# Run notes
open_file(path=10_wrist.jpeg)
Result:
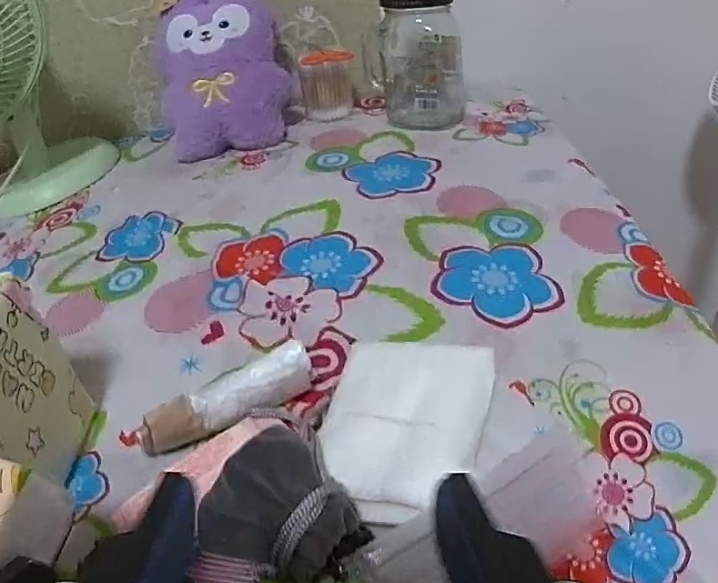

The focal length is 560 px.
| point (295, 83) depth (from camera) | 62.1 cm. |
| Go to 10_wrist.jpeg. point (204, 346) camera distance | 32.7 cm. |
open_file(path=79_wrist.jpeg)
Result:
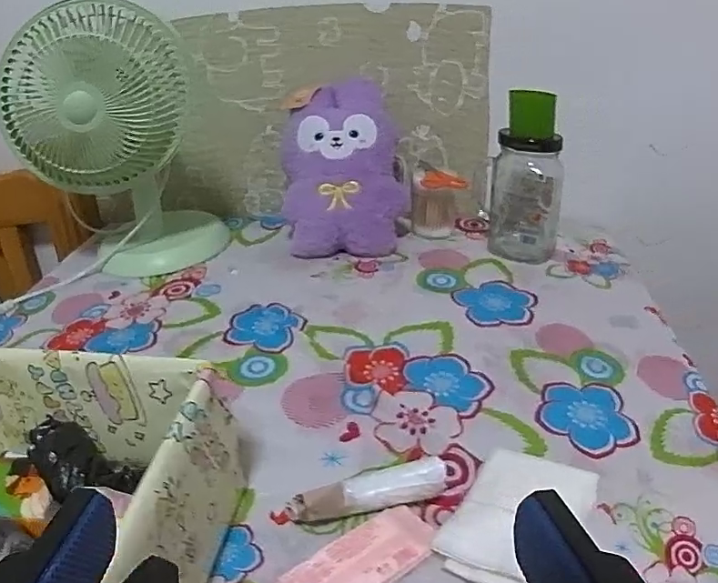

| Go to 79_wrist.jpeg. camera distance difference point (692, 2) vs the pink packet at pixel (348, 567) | 31.6 cm. |
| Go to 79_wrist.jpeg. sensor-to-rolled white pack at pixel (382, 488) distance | 30.9 cm. |
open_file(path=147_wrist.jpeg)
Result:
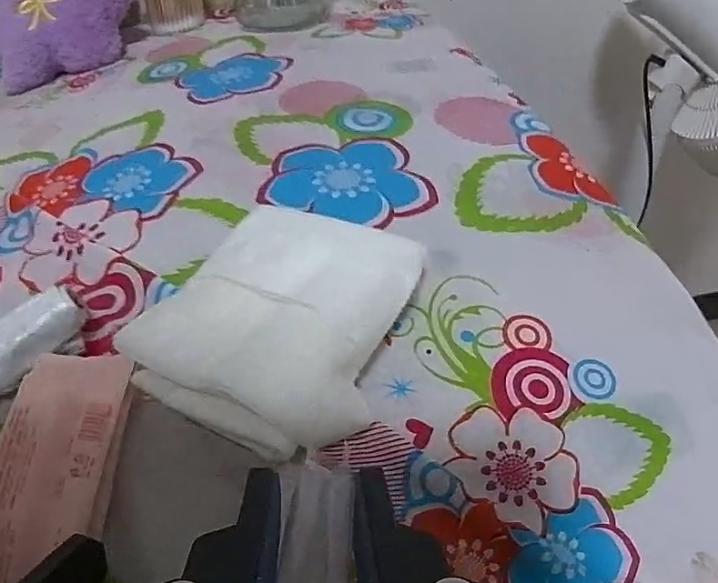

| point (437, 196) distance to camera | 25.6 cm. |
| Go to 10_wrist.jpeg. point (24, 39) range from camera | 43.1 cm. |
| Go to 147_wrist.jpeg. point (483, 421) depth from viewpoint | 16.7 cm. |
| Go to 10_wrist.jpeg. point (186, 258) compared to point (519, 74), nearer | Point (186, 258). |
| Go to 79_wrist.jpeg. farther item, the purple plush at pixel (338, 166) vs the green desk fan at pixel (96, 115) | The purple plush. |
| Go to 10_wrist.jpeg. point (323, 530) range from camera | 18.4 cm. |
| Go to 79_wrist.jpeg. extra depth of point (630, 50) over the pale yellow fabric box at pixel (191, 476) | 38.9 cm. |
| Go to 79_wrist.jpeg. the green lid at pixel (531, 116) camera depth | 56.6 cm. |
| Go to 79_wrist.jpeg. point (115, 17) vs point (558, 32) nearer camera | Point (115, 17). |
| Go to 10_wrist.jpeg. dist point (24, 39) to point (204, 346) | 37.6 cm. |
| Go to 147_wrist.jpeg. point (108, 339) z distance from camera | 19.5 cm. |
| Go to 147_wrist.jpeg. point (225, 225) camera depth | 24.5 cm. |
